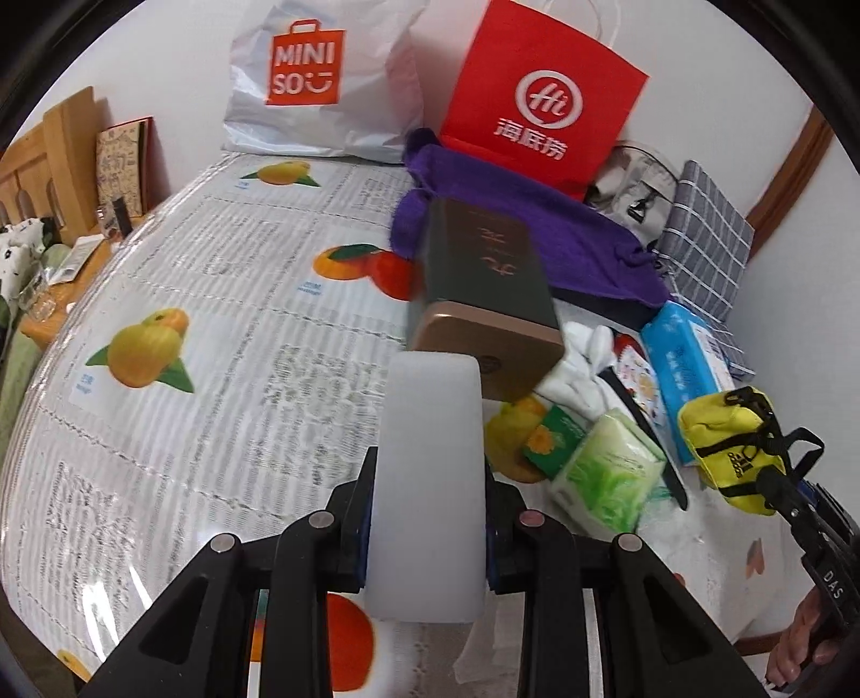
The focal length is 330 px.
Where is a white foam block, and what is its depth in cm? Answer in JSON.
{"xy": [428, 544], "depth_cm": 7.7}
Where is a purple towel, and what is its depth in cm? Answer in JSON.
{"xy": [592, 255], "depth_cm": 36.1}
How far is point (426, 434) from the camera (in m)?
0.096
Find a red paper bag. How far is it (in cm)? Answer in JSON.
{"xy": [542, 102], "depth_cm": 28.9}
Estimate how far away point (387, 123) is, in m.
0.294
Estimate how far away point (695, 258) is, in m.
0.362
